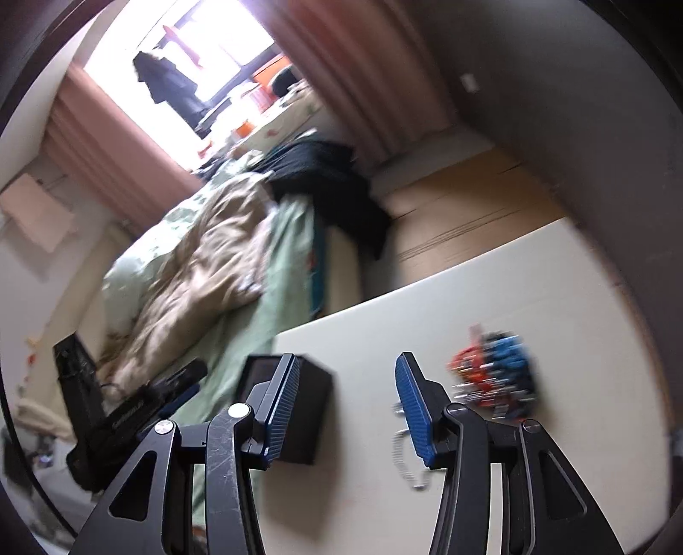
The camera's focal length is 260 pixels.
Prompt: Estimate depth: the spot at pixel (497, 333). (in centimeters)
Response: It's about 21.6 centimeters away.

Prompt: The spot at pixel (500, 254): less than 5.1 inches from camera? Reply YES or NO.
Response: NO

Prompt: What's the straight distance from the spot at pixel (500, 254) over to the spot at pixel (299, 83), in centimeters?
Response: About 160.5 centimeters.

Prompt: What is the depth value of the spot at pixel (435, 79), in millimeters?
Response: About 1039 millimeters from the camera.

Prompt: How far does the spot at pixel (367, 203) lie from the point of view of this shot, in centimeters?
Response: Approximately 100.8 centimeters.

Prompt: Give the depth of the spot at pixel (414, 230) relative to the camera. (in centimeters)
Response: Somewhere near 102.7 centimeters.

